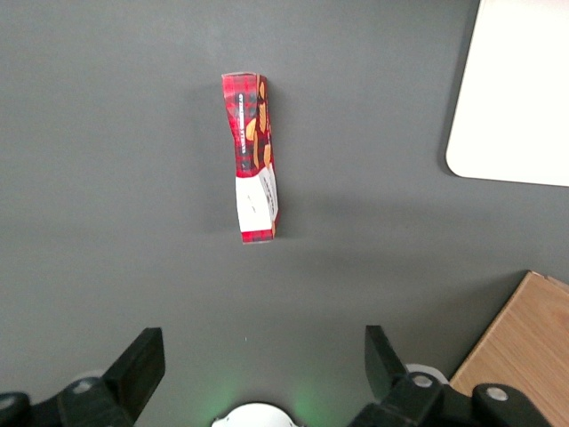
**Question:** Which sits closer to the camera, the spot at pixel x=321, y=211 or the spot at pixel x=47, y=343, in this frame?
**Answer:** spot at pixel x=321, y=211

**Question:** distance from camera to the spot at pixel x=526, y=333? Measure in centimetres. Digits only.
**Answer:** 55.1

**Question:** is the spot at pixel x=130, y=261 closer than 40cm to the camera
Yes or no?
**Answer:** No.

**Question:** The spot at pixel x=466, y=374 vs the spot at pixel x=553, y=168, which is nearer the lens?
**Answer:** spot at pixel x=553, y=168

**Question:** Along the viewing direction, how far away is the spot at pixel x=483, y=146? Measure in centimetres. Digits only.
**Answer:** 51.2

